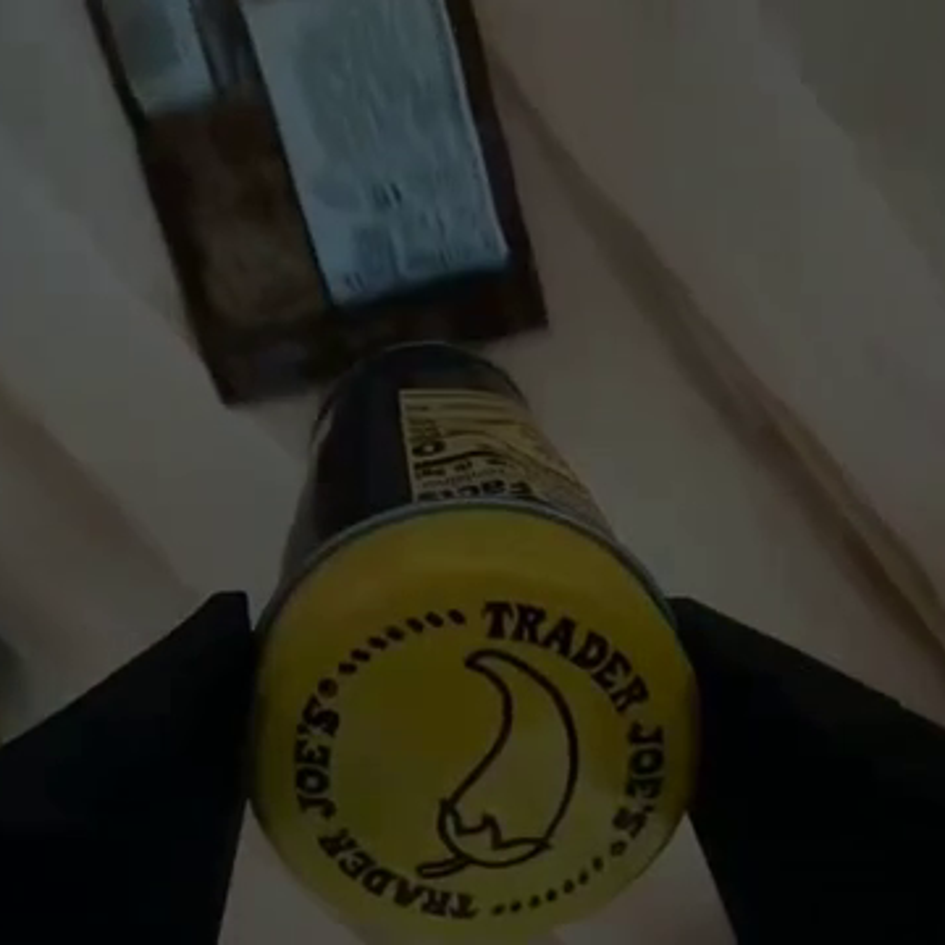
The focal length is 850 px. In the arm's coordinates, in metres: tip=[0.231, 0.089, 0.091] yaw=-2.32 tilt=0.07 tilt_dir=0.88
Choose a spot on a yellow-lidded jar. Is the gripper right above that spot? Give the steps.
Yellow-lidded jar: at (460, 723)
Spot straight below the gripper: (467, 620)
Gap right in the image ≈ -0.001 m
Gap up in the image ≈ 0.003 m
Image right, in the arm's axes = (cos(yaw), sin(yaw)) = (cos(-2.32), sin(-2.32)) = (-0.681, -0.732)
Image up, in the arm's axes = (-sin(yaw), cos(yaw)) = (0.732, -0.681)
Move = gap right · image right + gap up · image up = -0.001 · (-0.681, -0.732) + 0.003 · (0.732, -0.681) = (0.003, -0.001) m
Goal = tip + move = (0.231, 0.089) + (0.003, -0.001) = (0.234, 0.088) m
Distance to move = √(0.003² + (-0.001)²) = 0.003 m
Lined up (within 0.02 m)? 0.003 < 0.02, so yes
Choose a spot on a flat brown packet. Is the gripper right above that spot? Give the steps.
Flat brown packet: at (332, 185)
Spot straight below the gripper: (467, 620)
Gap right in the image ≈ -0.029 m
Gap up in the image ≈ 0.050 m
Image right, in the arm's axes = (cos(yaw), sin(yaw)) = (cos(-2.32), sin(-2.32)) = (-0.681, -0.732)
Image up, in the arm's axes = (-sin(yaw), cos(yaw)) = (0.732, -0.681)
Move = gap right · image right + gap up · image up = -0.029 · (-0.681, -0.732) + 0.050 · (0.732, -0.681) = (0.056, -0.013) m
Goal = tip + move = (0.231, 0.089) + (0.056, -0.013) = (0.287, 0.076) m
Distance to move = √(0.056² + (-0.013)²) = 0.057 m
Lined up (within 0.02 m)? 0.057 ≥ 0.02, so no
